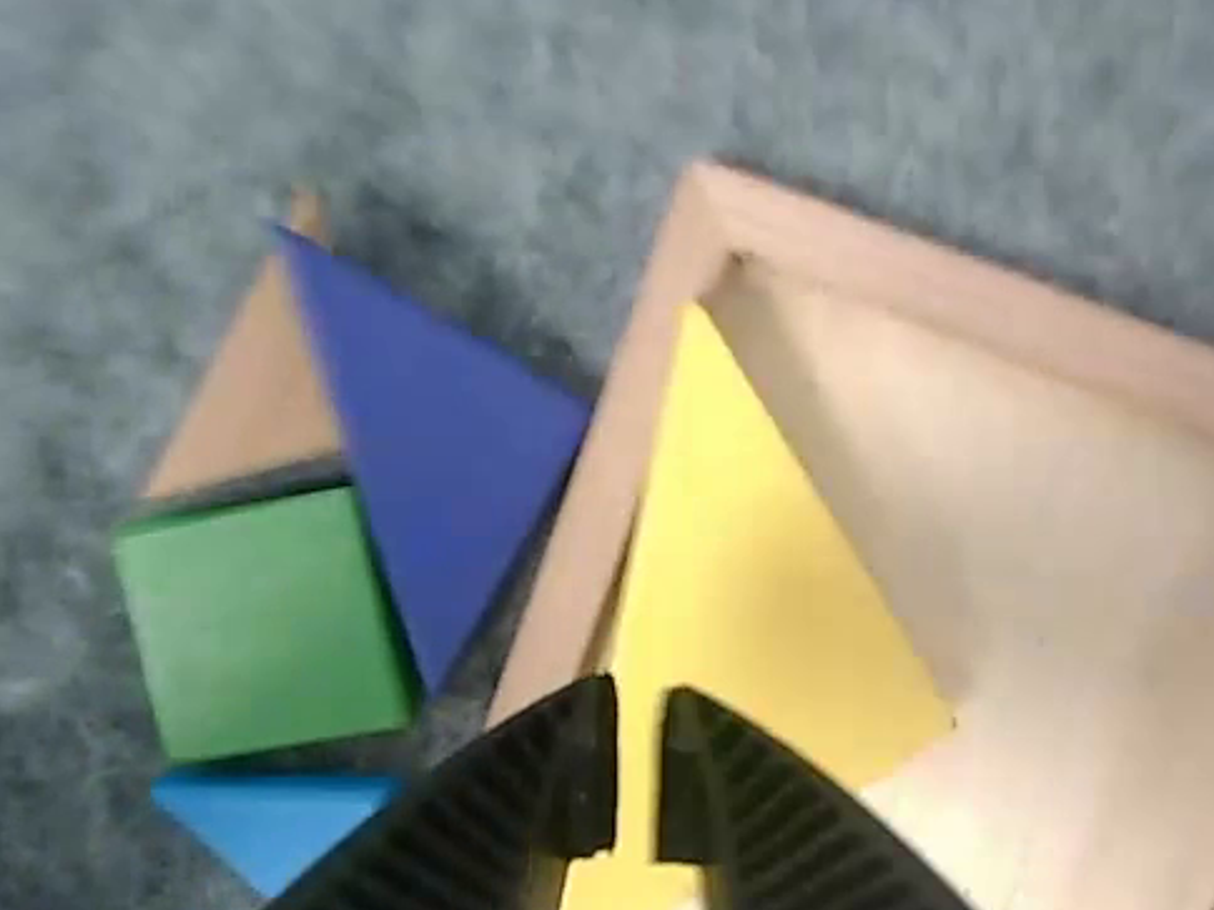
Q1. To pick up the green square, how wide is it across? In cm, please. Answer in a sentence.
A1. It's about 4 cm across.

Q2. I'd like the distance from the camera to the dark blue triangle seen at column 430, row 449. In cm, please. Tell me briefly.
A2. About 16 cm.

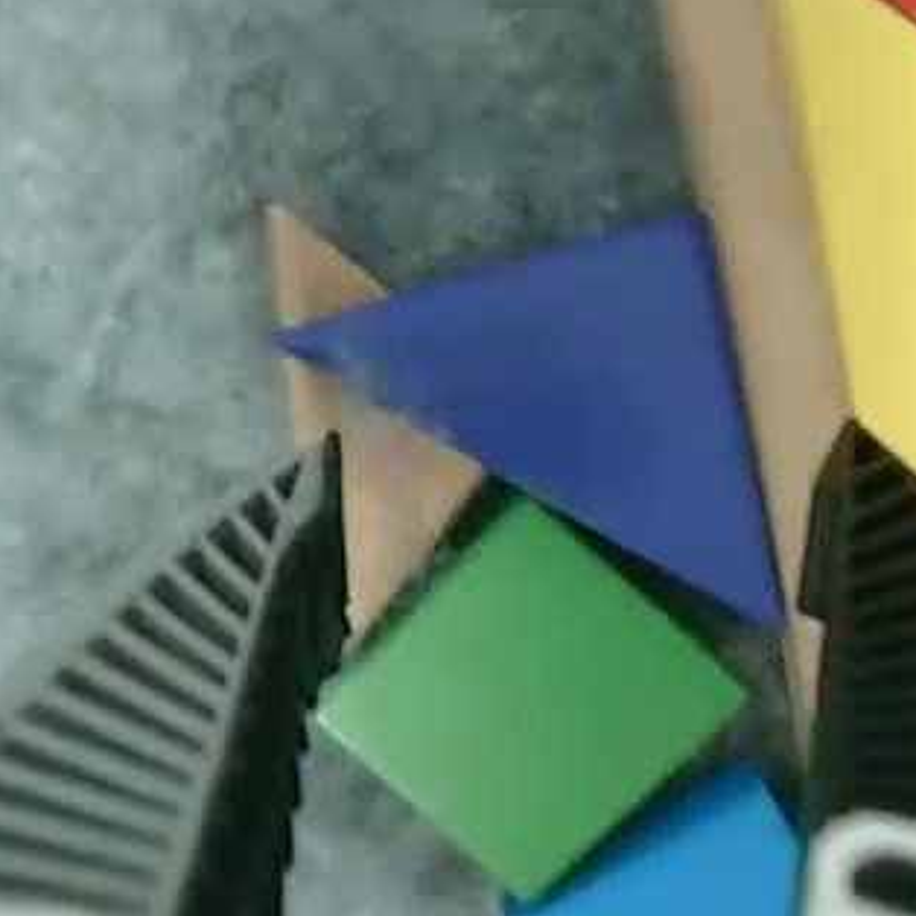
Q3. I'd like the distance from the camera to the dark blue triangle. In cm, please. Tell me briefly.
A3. About 14 cm.

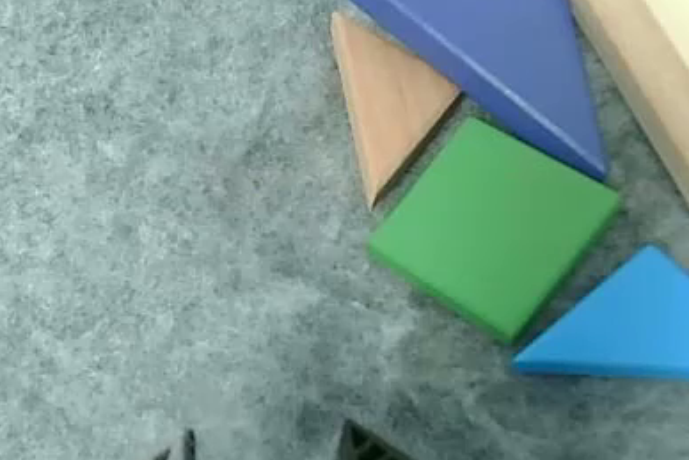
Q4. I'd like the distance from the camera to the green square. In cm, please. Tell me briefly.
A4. About 15 cm.

